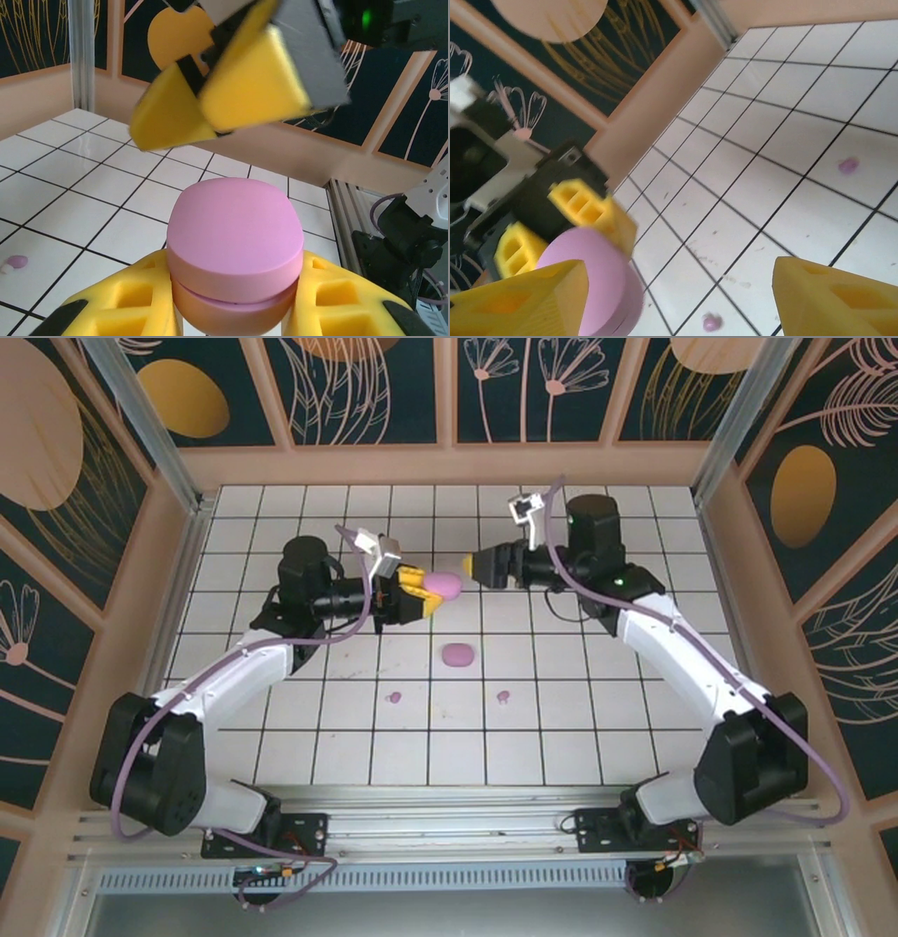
Query: Which way in the onboard image, up or down, gets the tool pointing at the case near (593, 287)? Use a full sentence.
Result: In this camera frame, the fingers aim at the case near (593, 287) once they move down.
Query: Identify whether the case near (593, 287) is left or right of the gripper in the image. Use a full sentence.
Result: With respect to the fingers, the case near (593, 287) is located on the left.
Query: What's the camera depth reading for the case near (593, 287)? Use a full sentence.
Result: The case near (593, 287) has a depth from the camera of 0.119 metres.
